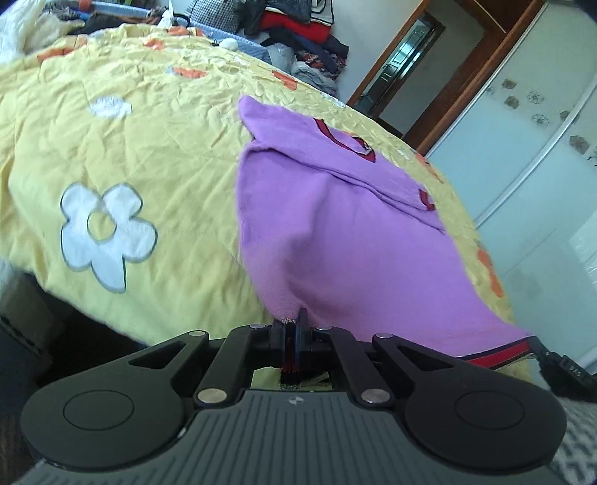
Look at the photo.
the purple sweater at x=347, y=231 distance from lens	14.2 inches
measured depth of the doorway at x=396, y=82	145.2 inches
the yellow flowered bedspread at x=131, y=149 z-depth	10.5 inches
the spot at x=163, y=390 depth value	2.3 inches
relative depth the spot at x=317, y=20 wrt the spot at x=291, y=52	-9.5 inches
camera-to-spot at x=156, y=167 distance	10.7 inches
